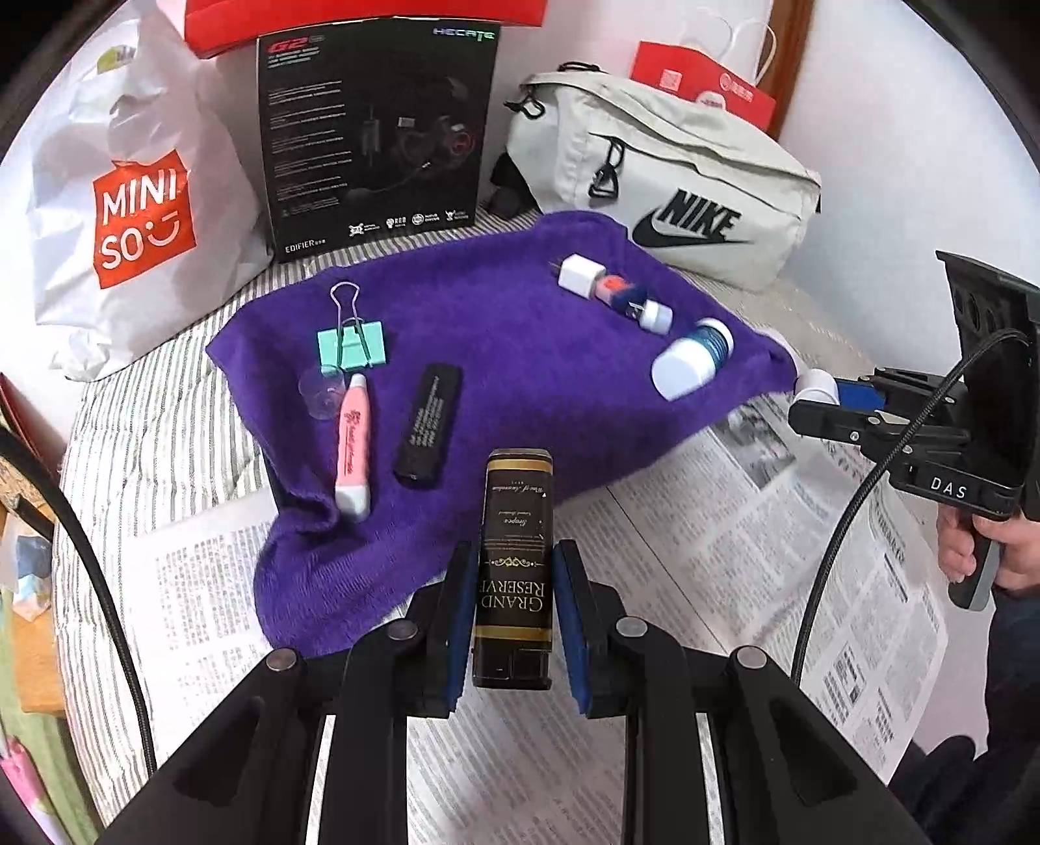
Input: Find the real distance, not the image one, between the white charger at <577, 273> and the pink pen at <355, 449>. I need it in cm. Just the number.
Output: 21.8
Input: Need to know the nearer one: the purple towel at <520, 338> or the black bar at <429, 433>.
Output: black bar
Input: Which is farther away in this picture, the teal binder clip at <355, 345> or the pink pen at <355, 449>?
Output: teal binder clip
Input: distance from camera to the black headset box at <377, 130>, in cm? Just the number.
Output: 24.7
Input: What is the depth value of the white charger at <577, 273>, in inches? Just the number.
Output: 11.5
